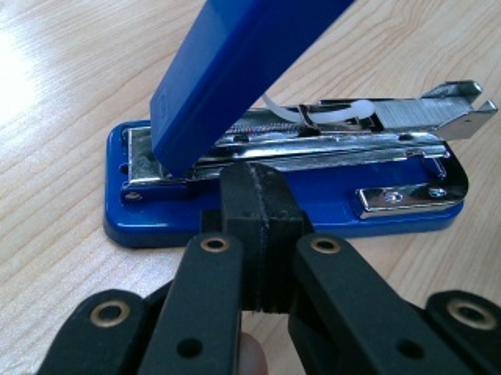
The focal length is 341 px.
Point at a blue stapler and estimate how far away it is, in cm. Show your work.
Pixel: (323, 199)
Endpoints: (119, 126), (496, 112)
Size in pixels = sqrt((496 - 119)**2 + (126 - 112)**2) = 377 px
True size ~ 13.2 cm
Distance from the camera = focal length * true size / size in pixels = 341 * 13.2 / 377 = 11.9 cm
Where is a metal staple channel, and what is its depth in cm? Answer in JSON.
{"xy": [354, 128], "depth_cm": 11.5}
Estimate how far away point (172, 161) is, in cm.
9.9
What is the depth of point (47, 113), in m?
0.144
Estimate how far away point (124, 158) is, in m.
0.119
